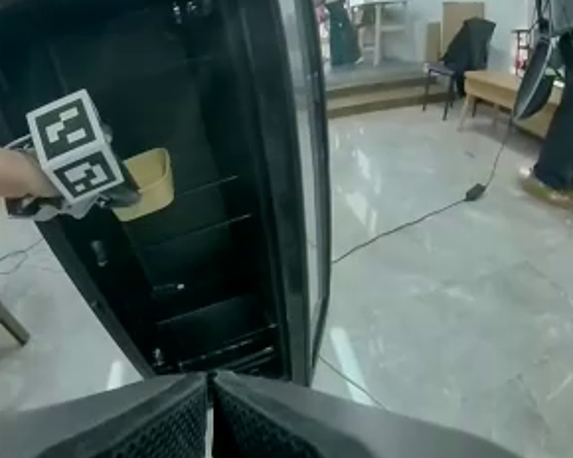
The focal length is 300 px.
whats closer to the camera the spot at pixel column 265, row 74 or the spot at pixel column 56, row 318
spot at pixel column 265, row 74

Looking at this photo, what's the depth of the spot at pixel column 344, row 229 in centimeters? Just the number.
144.3

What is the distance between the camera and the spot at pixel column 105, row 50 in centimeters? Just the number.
32.6

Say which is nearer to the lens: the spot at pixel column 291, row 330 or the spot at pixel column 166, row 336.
spot at pixel column 291, row 330

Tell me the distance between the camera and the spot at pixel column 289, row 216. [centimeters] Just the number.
47.0

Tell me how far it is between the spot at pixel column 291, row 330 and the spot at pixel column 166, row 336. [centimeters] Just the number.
35.2

